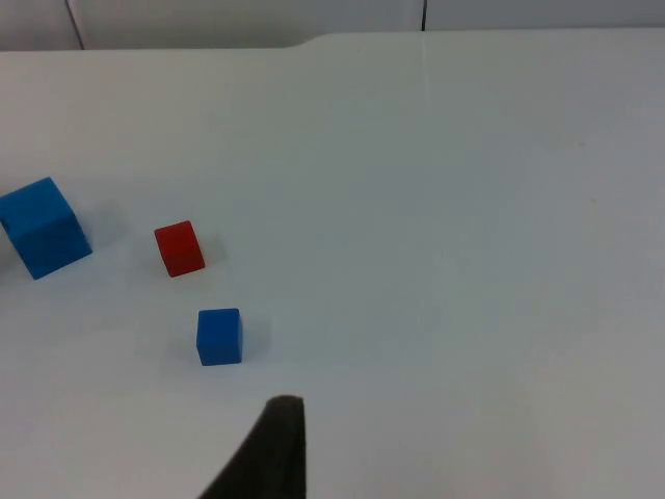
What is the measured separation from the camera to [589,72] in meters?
0.671

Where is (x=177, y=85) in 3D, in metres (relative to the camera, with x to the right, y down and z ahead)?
(-0.163, -0.192, 0.673)

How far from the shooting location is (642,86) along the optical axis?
0.653 m

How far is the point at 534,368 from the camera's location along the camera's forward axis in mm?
442

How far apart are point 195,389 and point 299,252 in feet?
0.468

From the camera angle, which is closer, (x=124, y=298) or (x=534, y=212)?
(x=124, y=298)

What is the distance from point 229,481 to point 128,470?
0.353 meters

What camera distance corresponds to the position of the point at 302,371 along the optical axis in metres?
0.445

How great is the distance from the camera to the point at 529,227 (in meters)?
0.530

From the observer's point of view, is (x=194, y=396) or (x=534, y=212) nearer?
(x=194, y=396)

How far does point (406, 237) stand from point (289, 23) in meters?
0.348

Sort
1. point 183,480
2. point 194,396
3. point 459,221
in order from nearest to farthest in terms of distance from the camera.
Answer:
point 183,480, point 194,396, point 459,221

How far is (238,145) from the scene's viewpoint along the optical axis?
0.609 metres

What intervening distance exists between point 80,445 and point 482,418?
263mm

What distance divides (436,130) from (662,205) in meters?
0.209

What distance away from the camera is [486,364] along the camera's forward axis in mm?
445

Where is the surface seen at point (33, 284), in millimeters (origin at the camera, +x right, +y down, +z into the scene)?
(-234, 13, 502)

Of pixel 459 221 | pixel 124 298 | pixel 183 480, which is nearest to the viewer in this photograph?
pixel 183 480

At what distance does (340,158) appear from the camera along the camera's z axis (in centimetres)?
59.2

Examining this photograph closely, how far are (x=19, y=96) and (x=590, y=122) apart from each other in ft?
1.900

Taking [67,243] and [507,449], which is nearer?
[507,449]

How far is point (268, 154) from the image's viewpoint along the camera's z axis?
0.599 metres

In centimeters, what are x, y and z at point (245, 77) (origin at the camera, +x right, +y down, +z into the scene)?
(-9.2, -20.4, 68.0)
